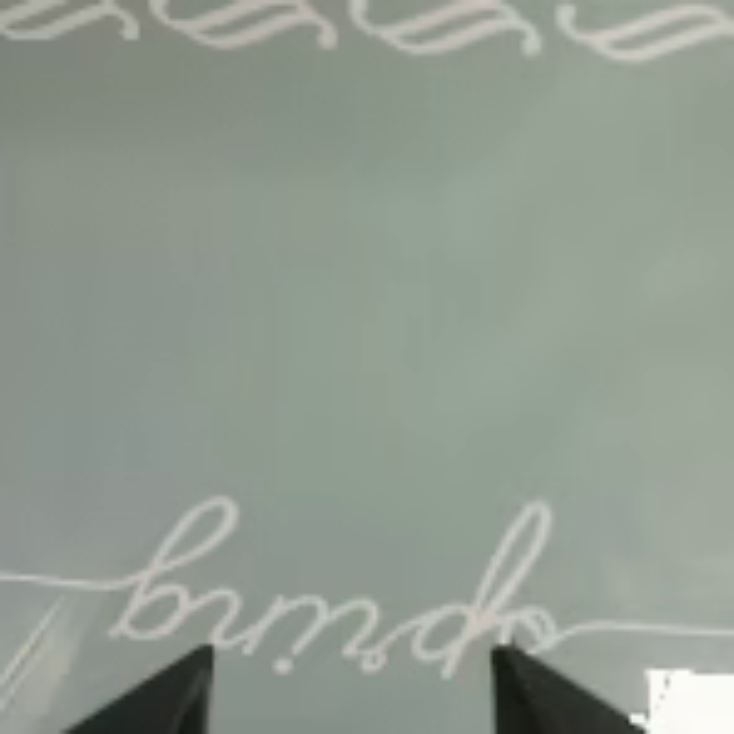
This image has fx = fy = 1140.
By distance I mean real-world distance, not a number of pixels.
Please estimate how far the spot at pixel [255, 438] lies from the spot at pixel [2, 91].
approx. 0.087 m

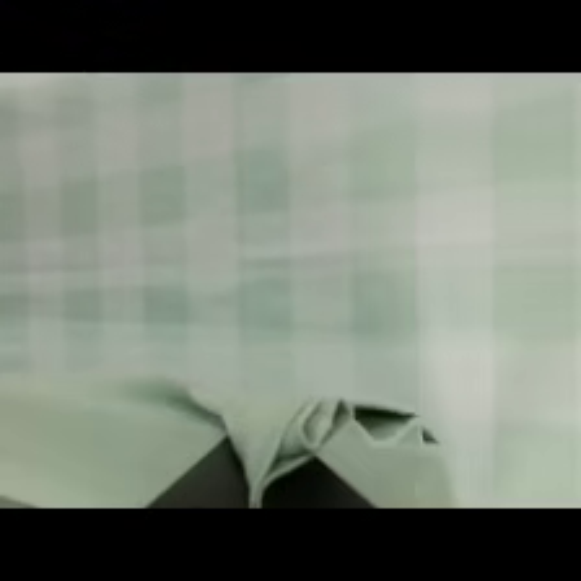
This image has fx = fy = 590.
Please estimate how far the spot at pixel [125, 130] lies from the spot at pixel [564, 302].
approx. 0.296 m

